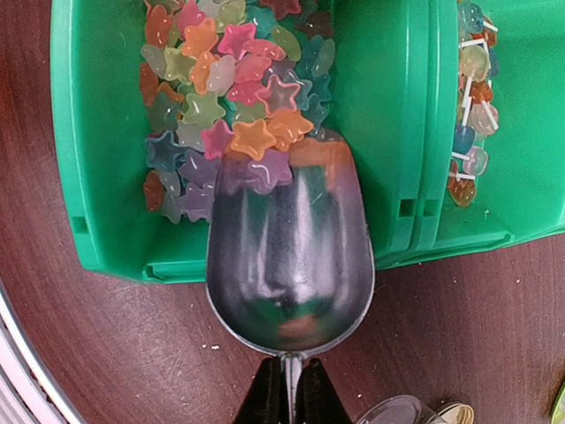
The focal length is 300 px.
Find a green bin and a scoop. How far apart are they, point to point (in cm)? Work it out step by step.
Green bin: at (397, 62), depth ≈ 8.0 cm
Scoop: at (291, 271), depth ≈ 9.9 cm
Difference in the image plane ≈ 7.4 cm
Depth difference = 9.9 - 8.0 = 1.9 cm
Straight-line distance = √(difference in the image plane² + depth difference²) = √(7.4² + 1.9²) = 7.6 cm
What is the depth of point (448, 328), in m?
0.223
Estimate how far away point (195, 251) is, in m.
0.133
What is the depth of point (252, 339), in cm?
9.2
